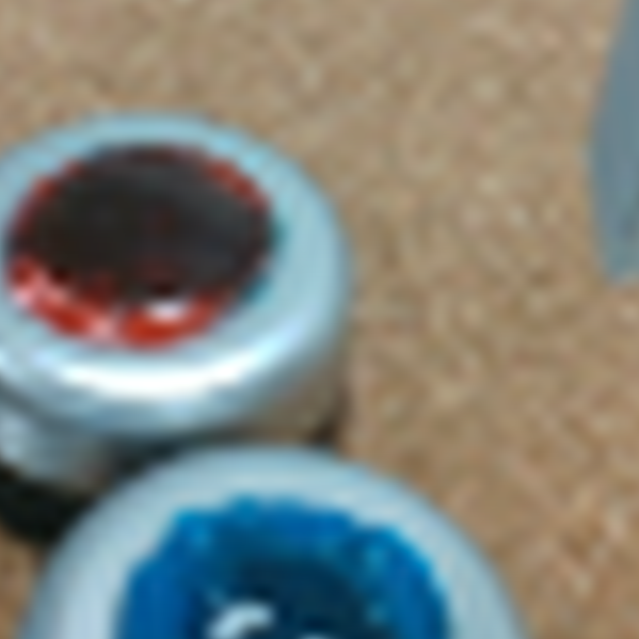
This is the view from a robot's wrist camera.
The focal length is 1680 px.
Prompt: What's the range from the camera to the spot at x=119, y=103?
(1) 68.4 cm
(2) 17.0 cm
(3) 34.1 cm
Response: 3

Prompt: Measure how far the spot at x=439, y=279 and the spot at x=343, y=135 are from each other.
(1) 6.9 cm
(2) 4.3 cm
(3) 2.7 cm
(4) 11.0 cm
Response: 2

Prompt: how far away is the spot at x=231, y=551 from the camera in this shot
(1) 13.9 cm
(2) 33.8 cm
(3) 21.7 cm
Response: 3

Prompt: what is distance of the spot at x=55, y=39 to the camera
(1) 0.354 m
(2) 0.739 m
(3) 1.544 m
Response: 1

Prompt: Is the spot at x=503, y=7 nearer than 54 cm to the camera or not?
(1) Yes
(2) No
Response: 1

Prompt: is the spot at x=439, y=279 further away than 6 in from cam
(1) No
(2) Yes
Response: 2

